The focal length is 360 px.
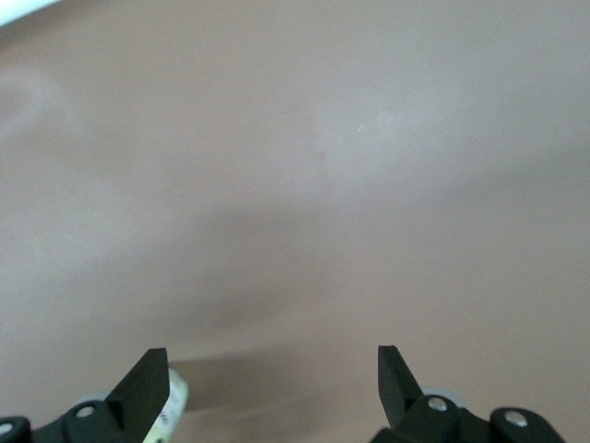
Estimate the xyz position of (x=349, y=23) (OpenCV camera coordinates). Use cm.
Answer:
(6.3, -23.9, 42.4)

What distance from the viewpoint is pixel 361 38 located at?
1.398 ft

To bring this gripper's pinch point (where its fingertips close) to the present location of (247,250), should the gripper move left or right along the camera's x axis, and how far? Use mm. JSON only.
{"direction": "left", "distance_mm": 53}

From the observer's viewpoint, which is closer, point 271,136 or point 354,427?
point 271,136

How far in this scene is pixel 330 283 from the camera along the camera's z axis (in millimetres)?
466

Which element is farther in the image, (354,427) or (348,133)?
(354,427)

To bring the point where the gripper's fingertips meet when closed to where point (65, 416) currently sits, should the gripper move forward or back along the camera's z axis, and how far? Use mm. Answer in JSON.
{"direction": "back", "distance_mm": 62}

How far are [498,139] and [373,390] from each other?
0.365 meters

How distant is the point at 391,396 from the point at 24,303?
1.728 ft

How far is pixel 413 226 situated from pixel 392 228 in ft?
0.089

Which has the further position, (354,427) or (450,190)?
(354,427)

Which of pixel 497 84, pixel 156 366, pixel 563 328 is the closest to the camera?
pixel 156 366

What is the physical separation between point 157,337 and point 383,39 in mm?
477

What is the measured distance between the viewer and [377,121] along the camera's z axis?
1.442 feet

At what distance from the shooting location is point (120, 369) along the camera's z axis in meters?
0.483

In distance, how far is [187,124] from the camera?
44.0 cm

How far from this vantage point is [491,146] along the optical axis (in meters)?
0.441

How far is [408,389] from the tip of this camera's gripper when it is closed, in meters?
0.069

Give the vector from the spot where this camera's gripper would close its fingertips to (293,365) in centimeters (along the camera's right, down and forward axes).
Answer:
(0.6, 13.3, 31.6)

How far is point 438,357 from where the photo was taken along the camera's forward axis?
1.567ft

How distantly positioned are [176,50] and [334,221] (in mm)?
285

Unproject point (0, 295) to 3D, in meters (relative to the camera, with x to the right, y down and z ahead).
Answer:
(-0.394, 0.097, 0.470)

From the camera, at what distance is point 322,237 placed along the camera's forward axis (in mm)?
459

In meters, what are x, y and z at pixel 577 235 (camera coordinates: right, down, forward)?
(0.361, 0.017, 0.455)

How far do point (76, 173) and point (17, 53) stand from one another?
15.5 centimetres

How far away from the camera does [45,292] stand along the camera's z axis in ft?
1.538

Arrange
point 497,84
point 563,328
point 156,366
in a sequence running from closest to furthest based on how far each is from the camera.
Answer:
point 156,366 → point 497,84 → point 563,328
